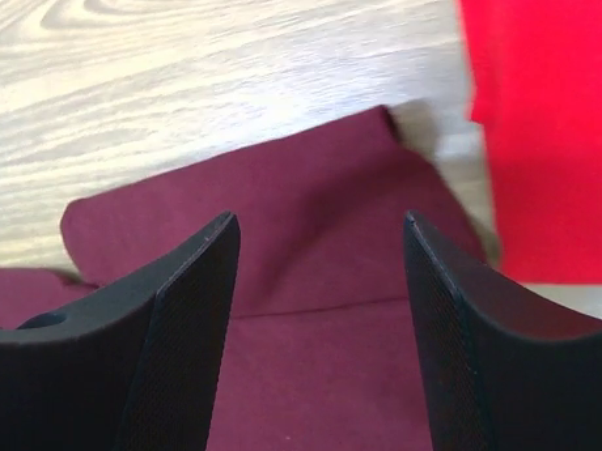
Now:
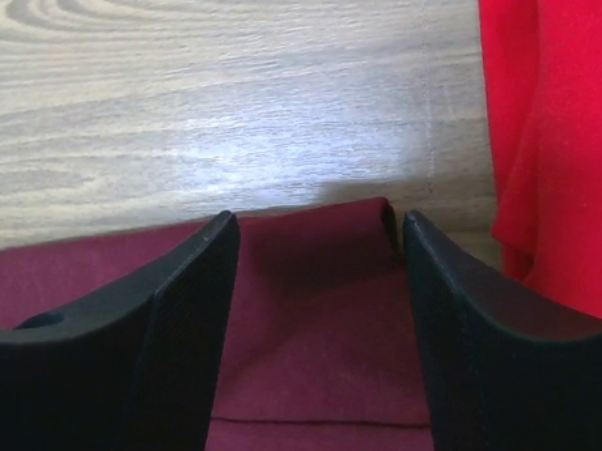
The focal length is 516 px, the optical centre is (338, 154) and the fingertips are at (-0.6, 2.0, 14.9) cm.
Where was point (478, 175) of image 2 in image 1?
[461, 86]
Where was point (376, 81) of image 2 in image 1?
[377, 22]
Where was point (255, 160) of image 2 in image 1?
[286, 96]
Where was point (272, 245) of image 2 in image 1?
[301, 165]
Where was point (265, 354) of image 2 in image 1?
[302, 252]
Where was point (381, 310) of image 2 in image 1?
[392, 200]
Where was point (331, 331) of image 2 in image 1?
[354, 226]
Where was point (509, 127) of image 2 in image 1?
[479, 42]
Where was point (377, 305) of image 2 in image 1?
[389, 196]
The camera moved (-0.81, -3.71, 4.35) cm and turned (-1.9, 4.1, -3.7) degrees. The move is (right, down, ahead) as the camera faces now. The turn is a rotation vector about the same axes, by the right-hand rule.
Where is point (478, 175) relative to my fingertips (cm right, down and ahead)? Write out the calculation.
In image 1: (461, 86)
Lens distortion: small
With the camera's turn undone = (461, 86) rotated by (1.9, -4.1, 3.7) degrees = (428, 76)
Disparity in y = 76 - 175 = -99 px
Pixels from centre = 76 - 154 = -78 px
Depth = (focal length * move down - pixels from centre * move ahead) / disparity = (516 * (-3.71) - (-78) * 4.35) / (-99) = (-1914.36 - (-339.3)) / (-99) = -1575.06 / (-99) = 15.9 cm
Right of the camera = (x - centre x) * depth / focal length = (478 - 338) * 15.9 / 516 = 4.3 cm
Down from the camera = (y - centre y) * depth / focal length = (175 - 154) * 15.9 / 516 = 0.6 cm
From the fingertips = (right, down, depth) - fingertips = (4.3, 0.6, 15.9) - (-0.6, 2.0, 14.9) = (4.9, -1.4, 1.0) cm
Is that point where the fingertips would close? no
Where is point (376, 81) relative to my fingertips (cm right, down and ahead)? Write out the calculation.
In image 1: (377, 22)
Lens distortion: small
With the camera's turn undone = (377, 22) rotated by (1.9, -4.1, 3.7) degrees = (349, 6)
Disparity in y = 6 - 81 = -75 px
Pixels from centre = 6 - 154 = -148 px
Depth = (focal length * move down - pixels from centre * move ahead) / disparity = (516 * (-3.71) - (-148) * 4.35) / (-75) = (-1914.36 - (-643.8)) / (-75) = -1270.56 / (-75) = 16.9 cm
Right of the camera = (x - centre x) * depth / focal length = (376 - 338) * 16.9 / 516 = 1.2 cm
Down from the camera = (y - centre y) * depth / focal length = (81 - 154) * 16.9 / 516 = -2.4 cm
From the fingertips = (right, down, depth) - fingertips = (1.2, -2.4, 16.9) - (-0.6, 2.0, 14.9) = (1.8, -4.4, 2.0) cm
Is that point where the fingertips would close? no
